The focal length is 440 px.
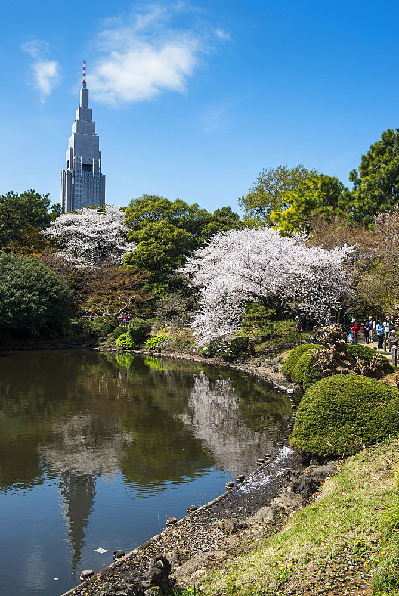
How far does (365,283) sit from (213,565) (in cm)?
1727

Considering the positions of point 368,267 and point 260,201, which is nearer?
point 368,267

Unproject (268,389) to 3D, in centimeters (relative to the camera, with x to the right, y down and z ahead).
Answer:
(251, 335, 1623)

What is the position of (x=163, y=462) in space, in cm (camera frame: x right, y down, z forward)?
(-73, 330, 890)

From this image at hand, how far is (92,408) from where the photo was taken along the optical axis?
13.4 m

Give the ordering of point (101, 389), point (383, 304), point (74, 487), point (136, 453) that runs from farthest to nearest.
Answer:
1. point (383, 304)
2. point (101, 389)
3. point (136, 453)
4. point (74, 487)

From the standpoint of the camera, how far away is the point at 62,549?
19.0 feet

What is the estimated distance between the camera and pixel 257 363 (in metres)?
21.5

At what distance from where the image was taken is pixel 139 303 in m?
35.5

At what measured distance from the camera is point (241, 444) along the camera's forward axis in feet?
33.0

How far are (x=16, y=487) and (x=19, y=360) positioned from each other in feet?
55.9

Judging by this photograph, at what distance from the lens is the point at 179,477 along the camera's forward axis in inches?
322

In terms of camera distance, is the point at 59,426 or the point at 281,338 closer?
the point at 59,426

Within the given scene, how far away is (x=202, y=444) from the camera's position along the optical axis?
10.0m

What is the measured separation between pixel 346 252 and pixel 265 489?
56.8 ft

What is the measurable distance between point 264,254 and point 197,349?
7572 mm

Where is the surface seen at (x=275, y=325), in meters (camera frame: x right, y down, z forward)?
(3.79, 1.35, 22.00)

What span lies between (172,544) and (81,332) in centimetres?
2843

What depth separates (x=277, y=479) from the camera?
7.85 metres

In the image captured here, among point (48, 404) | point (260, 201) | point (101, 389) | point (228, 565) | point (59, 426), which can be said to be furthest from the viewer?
point (260, 201)

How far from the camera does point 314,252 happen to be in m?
21.9

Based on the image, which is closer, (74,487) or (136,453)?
(74,487)

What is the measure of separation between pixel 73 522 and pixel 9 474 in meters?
2.39
